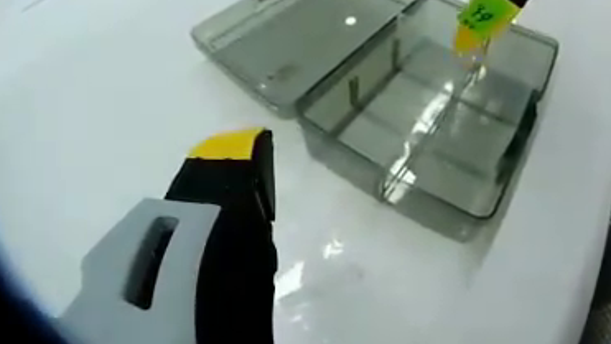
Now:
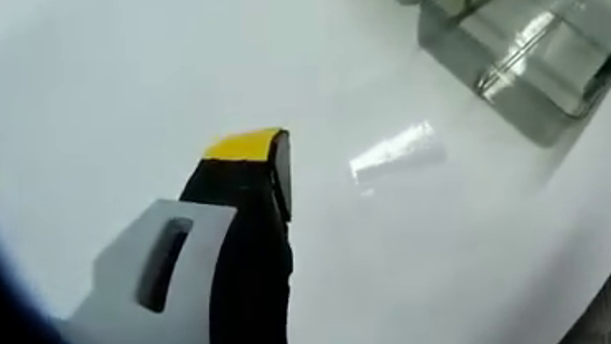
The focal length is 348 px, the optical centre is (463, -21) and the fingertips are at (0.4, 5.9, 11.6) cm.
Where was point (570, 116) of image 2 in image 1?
[481, 216]
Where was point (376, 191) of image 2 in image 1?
[302, 317]
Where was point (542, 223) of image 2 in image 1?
[477, 320]
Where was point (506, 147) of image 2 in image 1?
[423, 249]
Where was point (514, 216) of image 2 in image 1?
[450, 316]
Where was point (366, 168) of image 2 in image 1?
[287, 296]
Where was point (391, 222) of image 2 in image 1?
[326, 342]
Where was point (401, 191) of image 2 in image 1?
[326, 312]
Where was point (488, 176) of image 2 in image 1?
[411, 283]
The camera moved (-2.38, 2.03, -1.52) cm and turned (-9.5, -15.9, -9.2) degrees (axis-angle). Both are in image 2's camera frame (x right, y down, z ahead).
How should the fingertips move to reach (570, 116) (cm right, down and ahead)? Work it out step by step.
Match in image 1: (481, 216)
Lens distortion: too large to triangulate
Depth ~ 15.6 cm
Right of the camera ~ 5.2 cm
Down from the camera ~ 6.7 cm
Offset = (right, down, depth) - fingertips = (5.2, 6.7, 15.6) - (0.4, 5.9, 11.6) = (4.8, 0.8, 4.0) cm
Between the fingers? no
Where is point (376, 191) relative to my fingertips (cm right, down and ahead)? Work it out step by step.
Match in image 1: (302, 317)
Lens distortion: too large to triangulate
Depth ~ 15.3 cm
Right of the camera ~ -4.6 cm
Down from the camera ~ 11.1 cm
Offset = (right, down, depth) - fingertips = (-4.6, 11.1, 15.3) - (0.4, 5.9, 11.6) = (-5.0, 5.2, 3.7) cm
Between the fingers? no
